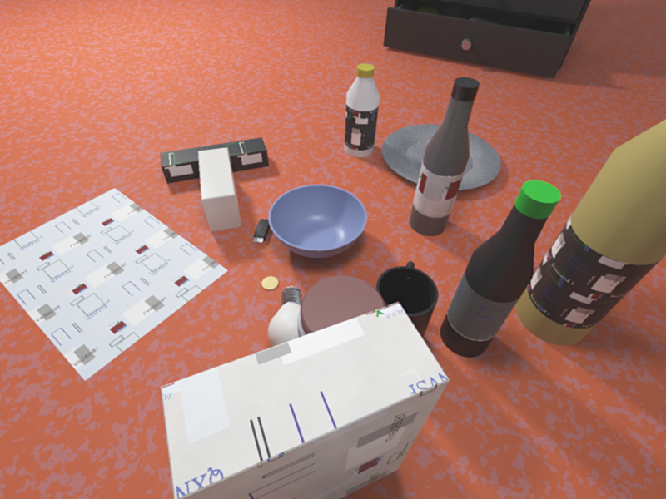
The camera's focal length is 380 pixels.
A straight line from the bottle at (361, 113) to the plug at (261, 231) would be 0.288 m long.
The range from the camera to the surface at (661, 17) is 1.437 m.
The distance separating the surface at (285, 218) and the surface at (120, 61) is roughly 0.827 m.
